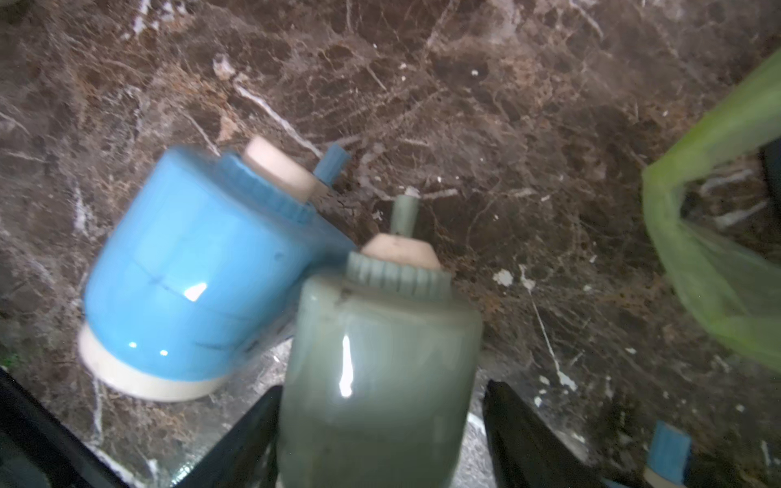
Operator: what move, relative to the hand itself, reaches the blue pencil sharpener located at (190, 273)
Robot: Left by 53 mm / up by 48 mm / back by 1 mm.
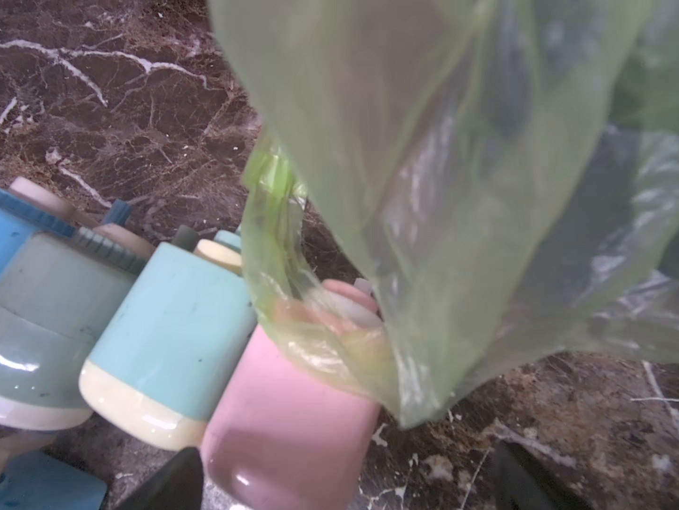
Operator: what move, relative to the hand itself, reaches the pink pencil sharpener located at (286, 430)
Robot: Left by 21 mm / up by 2 mm / forward by 9 mm.
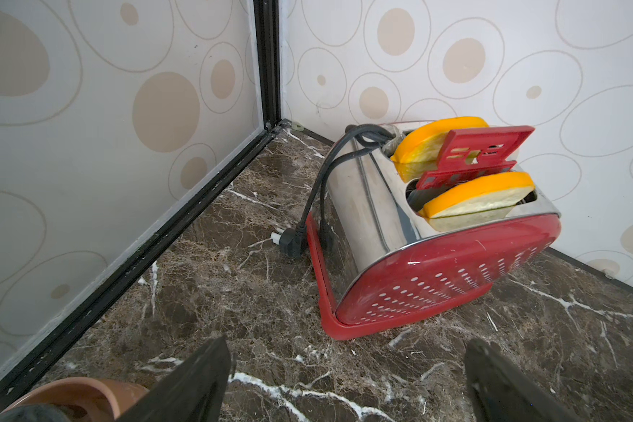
Operator: what move, relative to the hand itself, reaches the terracotta pot located at (74, 393)
Robot: Left by 200 mm / down by 103 mm / forward by 42 mm.
